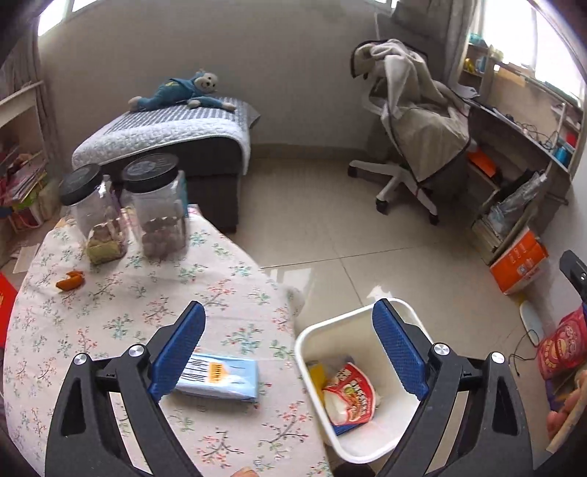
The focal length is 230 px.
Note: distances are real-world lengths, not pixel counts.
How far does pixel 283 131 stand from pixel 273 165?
8.06 inches

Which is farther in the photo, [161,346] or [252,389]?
[252,389]

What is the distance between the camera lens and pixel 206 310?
30.2 centimetres

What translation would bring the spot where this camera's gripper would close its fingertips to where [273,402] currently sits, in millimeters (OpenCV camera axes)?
(-18, 159, 95)

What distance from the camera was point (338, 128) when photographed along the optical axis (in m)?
1.184

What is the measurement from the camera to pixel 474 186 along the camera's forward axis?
3.801ft

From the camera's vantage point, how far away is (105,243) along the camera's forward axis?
300 millimetres

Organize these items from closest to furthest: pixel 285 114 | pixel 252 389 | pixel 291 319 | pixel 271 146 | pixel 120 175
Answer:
pixel 252 389 → pixel 291 319 → pixel 120 175 → pixel 285 114 → pixel 271 146

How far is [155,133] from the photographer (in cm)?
46.5

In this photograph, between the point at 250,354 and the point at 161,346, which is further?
the point at 250,354

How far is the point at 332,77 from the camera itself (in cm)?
94.1

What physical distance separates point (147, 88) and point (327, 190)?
103.3cm

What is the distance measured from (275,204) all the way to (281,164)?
37.1 cm

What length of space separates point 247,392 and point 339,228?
742 mm

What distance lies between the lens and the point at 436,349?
0.065m

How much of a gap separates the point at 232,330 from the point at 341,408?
24.9 cm

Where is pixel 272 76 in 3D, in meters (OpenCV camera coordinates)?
(-0.079, -0.810, 0.885)

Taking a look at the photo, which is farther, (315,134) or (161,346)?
(315,134)

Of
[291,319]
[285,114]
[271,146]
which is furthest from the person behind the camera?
[271,146]

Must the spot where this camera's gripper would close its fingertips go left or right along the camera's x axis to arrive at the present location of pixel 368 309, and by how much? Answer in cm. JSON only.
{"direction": "right", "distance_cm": 12.6}

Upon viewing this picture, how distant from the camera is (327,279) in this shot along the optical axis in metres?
0.694

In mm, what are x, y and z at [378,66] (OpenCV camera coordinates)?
(393, -778, 713)

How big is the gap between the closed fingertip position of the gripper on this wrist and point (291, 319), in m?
0.213

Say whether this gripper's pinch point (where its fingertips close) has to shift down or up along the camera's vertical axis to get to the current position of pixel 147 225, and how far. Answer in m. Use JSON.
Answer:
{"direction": "up", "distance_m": 0.061}

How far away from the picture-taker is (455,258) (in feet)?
2.792

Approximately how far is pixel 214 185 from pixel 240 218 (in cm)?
24.2

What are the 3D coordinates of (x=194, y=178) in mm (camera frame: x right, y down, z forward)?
(-260, -178, 567)
